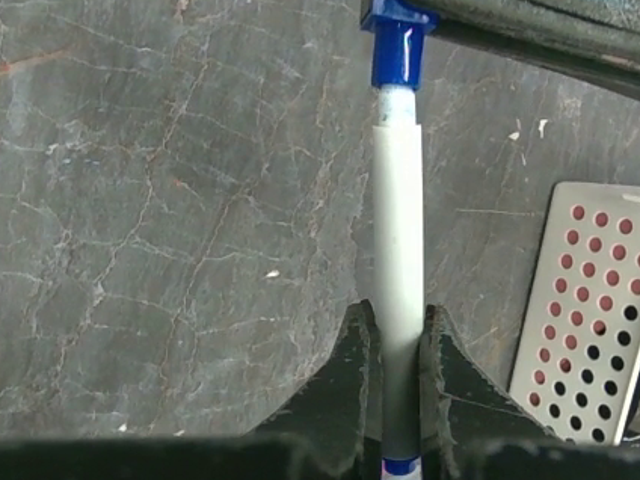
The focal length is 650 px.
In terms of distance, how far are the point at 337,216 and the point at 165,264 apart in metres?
0.077

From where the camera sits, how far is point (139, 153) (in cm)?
22.7

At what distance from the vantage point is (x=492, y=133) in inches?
13.09

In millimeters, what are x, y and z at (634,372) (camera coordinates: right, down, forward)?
(167, 70, 327)

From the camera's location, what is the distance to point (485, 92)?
12.57 inches

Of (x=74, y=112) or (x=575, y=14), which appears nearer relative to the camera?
(x=575, y=14)

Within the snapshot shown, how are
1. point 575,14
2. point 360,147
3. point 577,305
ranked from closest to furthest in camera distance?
point 575,14
point 360,147
point 577,305

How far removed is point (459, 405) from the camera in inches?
3.41

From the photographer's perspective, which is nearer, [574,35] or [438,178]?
[574,35]

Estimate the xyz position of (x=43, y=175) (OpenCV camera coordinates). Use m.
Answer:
(-0.083, -0.020, 0.212)

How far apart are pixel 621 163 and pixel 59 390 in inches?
14.20

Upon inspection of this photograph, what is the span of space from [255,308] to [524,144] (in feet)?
0.584

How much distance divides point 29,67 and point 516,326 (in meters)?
0.302

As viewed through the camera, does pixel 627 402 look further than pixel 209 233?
Yes

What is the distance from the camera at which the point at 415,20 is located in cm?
11.1

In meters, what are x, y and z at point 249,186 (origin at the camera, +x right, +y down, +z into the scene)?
(-0.026, -0.020, 0.255)

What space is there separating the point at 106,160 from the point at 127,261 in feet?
0.118

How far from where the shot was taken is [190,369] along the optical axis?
26.3 centimetres

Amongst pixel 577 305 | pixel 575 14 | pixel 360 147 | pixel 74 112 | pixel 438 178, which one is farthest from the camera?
pixel 577 305

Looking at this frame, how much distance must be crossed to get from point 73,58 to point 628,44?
0.163 meters

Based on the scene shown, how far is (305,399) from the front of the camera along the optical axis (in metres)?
0.092

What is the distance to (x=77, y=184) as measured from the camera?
0.716ft

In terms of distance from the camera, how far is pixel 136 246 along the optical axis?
9.28 inches
